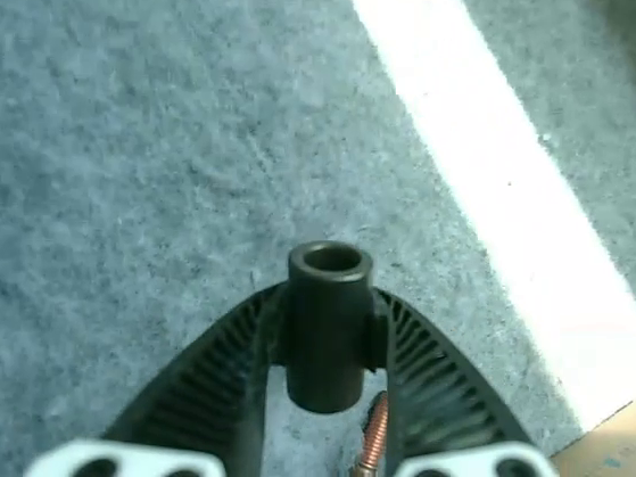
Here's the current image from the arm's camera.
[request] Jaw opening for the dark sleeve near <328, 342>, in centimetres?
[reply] about 2.1 centimetres
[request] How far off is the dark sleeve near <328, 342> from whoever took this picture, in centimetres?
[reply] about 11.7 centimetres
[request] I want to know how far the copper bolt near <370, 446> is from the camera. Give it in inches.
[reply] about 7.8 inches
